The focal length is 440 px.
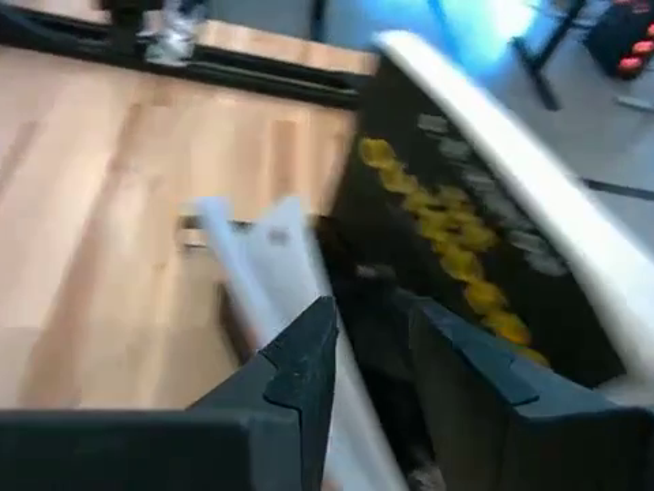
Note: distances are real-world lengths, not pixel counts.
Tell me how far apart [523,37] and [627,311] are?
3.238 meters

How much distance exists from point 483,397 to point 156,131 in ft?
2.035

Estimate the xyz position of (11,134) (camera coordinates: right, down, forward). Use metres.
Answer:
(-0.385, -0.136, 0.547)

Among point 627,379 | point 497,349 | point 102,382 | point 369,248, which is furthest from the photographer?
point 102,382

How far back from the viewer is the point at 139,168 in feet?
1.837

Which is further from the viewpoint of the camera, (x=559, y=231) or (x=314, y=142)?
(x=314, y=142)

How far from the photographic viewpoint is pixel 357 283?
226mm

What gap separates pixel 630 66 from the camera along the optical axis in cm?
274.2

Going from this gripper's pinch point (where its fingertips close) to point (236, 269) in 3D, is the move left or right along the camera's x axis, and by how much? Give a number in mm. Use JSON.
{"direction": "left", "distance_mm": 51}

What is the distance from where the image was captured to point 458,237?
0.519 feet

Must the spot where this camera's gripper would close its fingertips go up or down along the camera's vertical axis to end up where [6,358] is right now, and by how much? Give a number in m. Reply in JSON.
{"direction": "down", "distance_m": 0.083}

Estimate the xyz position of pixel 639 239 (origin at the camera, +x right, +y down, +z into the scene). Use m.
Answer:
(1.401, -0.027, 1.917)

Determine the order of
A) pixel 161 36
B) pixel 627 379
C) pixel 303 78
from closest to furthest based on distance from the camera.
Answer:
pixel 627 379 → pixel 161 36 → pixel 303 78

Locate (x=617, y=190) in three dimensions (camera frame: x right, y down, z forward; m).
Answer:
(1.429, -0.270, 2.106)

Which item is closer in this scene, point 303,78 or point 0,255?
point 0,255

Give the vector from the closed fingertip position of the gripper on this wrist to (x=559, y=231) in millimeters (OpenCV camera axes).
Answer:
(52, -22, 14)

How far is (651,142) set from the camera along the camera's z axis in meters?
2.457

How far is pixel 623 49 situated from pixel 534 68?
683 mm

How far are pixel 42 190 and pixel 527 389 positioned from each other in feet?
1.890

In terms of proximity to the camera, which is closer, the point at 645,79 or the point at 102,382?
the point at 102,382

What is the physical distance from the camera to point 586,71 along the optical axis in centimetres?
279.6

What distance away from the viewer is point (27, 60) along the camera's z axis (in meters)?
0.629

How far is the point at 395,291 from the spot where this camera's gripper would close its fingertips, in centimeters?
9.2

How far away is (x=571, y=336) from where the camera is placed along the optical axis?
0.408 feet

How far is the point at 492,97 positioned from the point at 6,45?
2231 mm

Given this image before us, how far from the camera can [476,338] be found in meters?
0.080

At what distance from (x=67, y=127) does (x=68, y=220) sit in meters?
0.153
